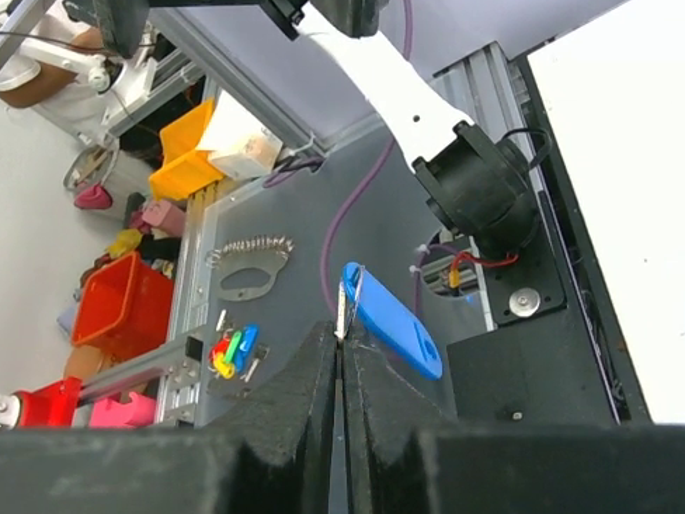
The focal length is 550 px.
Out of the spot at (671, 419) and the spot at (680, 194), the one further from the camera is the spot at (680, 194).
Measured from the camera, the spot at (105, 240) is 106 inches away.
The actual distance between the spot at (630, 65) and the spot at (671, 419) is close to 15 inches.
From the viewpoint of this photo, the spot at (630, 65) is 23 inches away.
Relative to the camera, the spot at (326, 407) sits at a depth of 4 inches.
